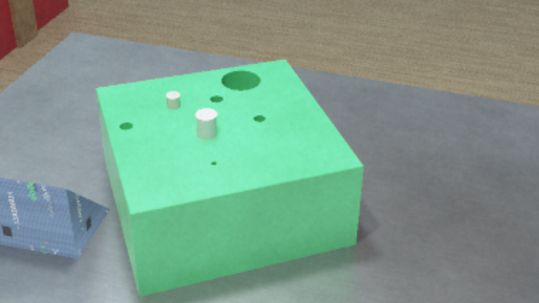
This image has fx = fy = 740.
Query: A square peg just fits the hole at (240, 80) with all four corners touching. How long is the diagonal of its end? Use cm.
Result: 3.0
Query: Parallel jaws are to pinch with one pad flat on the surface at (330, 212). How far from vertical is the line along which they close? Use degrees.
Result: 90
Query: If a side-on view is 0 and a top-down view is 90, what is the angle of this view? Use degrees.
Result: 36
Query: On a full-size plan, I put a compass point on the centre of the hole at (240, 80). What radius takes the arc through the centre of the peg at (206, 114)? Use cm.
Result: 7.5
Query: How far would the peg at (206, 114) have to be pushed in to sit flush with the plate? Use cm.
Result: 1.6
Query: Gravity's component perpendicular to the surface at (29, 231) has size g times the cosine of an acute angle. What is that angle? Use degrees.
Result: 90
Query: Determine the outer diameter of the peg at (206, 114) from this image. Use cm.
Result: 1.4
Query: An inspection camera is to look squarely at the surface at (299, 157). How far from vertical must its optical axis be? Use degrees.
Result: 0
